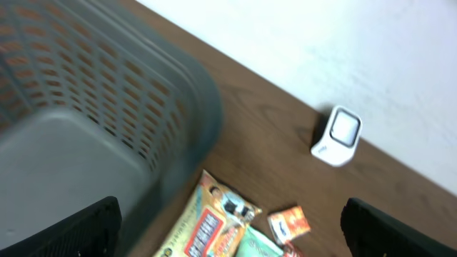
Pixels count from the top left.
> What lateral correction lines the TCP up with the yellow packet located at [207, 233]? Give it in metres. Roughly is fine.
left 0.04
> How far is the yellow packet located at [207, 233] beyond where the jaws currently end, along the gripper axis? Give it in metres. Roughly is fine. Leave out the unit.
0.20
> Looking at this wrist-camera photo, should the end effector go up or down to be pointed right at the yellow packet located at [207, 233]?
down
